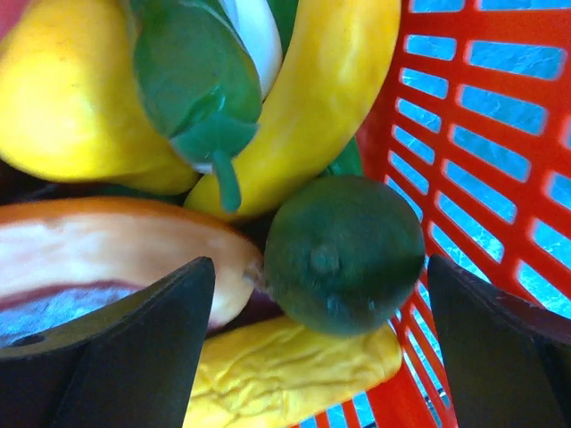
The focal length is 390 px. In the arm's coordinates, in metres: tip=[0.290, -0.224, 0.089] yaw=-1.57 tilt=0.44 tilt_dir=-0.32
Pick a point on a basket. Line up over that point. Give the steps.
Basket: pixel (525, 153)
Going straight down, the gripper lands at: (319, 263)
Error right in the picture: about 0.056 m
Error up in the picture: about 0.050 m
Picture right, in the arm's axes = (cos(yaw), sin(yaw)) = (cos(-1.57), sin(-1.57)) = (0.001, -1.000)
Picture up, in the arm's axes = (-sin(yaw), cos(yaw)) = (1.000, 0.001)
Move = error right * picture right + error up * picture up = 0.056 * (0.001, -1.000) + 0.050 * (1.000, 0.001) = (0.050, -0.056) m
New position = tip + move = (0.290, -0.224) + (0.050, -0.056) = (0.340, -0.280) m
Distance to move = sqrt(0.050^2 + (-0.056)^2) = 0.075 m
Lined up to begin with (within 0.02 m)? 0.075 >= 0.02, so no
